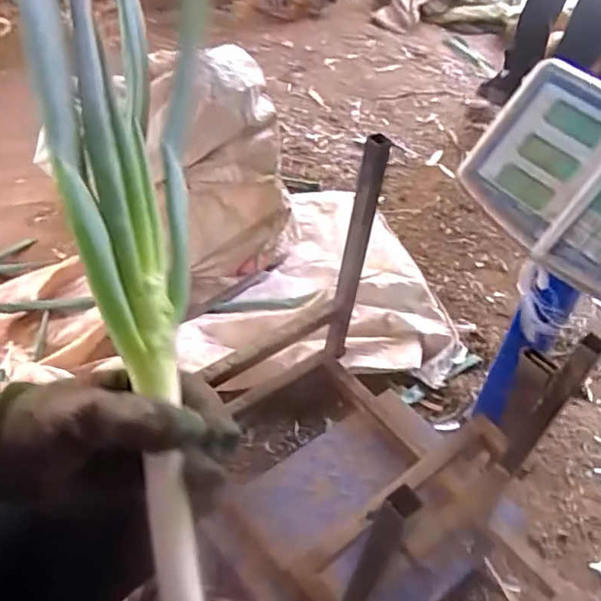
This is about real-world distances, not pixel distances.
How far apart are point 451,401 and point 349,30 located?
1779mm

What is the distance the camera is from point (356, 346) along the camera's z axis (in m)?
1.08

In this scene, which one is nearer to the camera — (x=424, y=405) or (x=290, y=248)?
(x=424, y=405)

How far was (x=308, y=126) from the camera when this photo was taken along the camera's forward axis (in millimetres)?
1822

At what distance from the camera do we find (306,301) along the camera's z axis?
3.859ft

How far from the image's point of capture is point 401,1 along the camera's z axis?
2363 mm

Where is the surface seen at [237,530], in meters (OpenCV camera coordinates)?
(-0.087, 0.319, 0.772)

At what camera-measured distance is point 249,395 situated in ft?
3.10

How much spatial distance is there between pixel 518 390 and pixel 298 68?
1.68 m

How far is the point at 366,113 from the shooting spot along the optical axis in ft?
6.24

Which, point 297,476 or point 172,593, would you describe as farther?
point 297,476

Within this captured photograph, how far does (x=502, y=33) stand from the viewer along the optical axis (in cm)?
238.5

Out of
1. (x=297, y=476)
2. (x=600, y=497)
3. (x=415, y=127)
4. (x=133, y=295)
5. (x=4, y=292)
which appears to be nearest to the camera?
(x=133, y=295)

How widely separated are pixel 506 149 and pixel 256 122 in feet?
2.10

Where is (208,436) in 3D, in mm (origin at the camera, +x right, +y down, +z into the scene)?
(-51, 76, 313)

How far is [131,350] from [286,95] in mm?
1783

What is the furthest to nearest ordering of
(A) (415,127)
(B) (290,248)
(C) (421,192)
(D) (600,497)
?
1. (A) (415,127)
2. (C) (421,192)
3. (B) (290,248)
4. (D) (600,497)

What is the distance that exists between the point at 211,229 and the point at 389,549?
0.94 metres

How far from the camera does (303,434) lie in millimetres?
995

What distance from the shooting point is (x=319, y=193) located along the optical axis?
1.48m

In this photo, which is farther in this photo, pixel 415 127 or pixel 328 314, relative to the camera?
pixel 415 127

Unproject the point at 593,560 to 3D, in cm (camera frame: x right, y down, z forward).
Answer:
(47.6, 42.4, 89.5)

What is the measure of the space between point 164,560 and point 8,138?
1645mm
